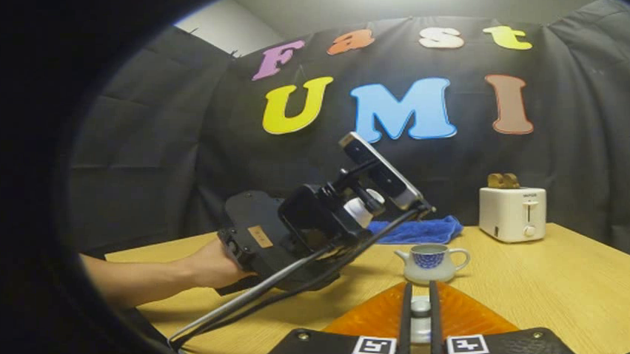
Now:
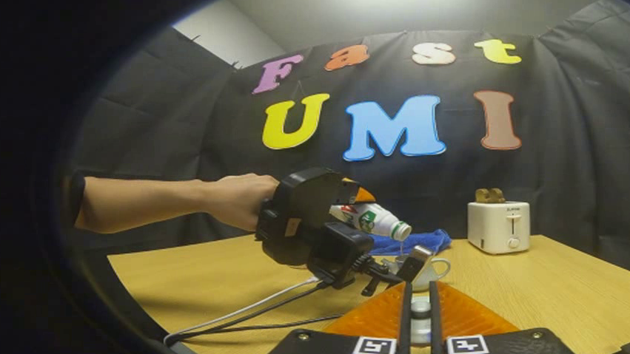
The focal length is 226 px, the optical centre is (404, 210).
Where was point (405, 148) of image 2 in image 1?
[413, 131]
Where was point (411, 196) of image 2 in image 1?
[420, 180]
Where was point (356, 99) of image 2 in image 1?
[361, 82]
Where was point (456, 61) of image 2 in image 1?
[465, 46]
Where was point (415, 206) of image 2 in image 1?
[425, 191]
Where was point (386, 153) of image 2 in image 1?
[394, 136]
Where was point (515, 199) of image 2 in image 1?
[530, 185]
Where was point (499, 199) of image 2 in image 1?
[513, 184]
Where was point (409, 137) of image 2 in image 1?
[417, 119]
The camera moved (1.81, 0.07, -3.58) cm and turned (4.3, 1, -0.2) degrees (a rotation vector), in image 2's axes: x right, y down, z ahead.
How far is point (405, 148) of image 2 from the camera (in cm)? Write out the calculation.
Same point in image 1: (413, 131)
Lens distortion: too large to triangulate
Estimated depth: about 77.7 cm
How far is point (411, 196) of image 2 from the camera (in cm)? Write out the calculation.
Same point in image 1: (420, 180)
Lens distortion: small
Without the rotation = (420, 180) rotated by (-4.3, -1, 0.2) degrees = (416, 197)
Shift in x = 416 - 411 = 5 px, too small to triangulate
Estimated depth: about 79.6 cm
